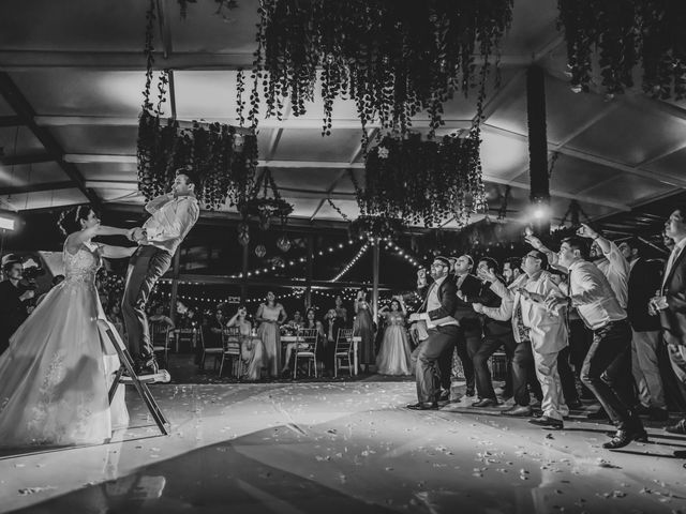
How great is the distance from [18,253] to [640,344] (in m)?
13.7

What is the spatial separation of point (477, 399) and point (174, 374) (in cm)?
558

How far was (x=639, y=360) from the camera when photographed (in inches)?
171

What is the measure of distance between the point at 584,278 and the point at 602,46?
6.44 feet

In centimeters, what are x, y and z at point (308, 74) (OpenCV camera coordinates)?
(-32, -169, 409)

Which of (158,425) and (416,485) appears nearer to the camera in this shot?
(416,485)

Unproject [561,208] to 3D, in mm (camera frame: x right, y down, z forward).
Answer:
(5741, -1284, 11609)

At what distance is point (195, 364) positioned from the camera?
1003 centimetres

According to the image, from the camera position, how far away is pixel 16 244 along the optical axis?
1162 cm

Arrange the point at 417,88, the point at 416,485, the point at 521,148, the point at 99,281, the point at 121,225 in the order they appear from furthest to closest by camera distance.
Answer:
the point at 121,225, the point at 99,281, the point at 521,148, the point at 417,88, the point at 416,485

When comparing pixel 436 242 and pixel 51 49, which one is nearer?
pixel 51 49

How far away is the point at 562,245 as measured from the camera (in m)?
3.41

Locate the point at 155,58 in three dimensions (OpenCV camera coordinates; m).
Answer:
(-2.33, -2.47, 5.49)

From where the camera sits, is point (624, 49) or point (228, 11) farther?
point (228, 11)

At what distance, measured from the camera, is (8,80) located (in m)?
5.91

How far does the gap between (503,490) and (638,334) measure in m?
3.15

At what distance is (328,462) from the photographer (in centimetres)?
247

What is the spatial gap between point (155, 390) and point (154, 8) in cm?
444

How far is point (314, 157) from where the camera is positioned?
910cm

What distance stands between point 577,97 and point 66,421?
7274mm

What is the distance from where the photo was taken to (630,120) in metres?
6.95

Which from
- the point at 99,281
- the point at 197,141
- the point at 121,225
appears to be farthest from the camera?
the point at 121,225

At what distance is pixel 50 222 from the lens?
11945 millimetres
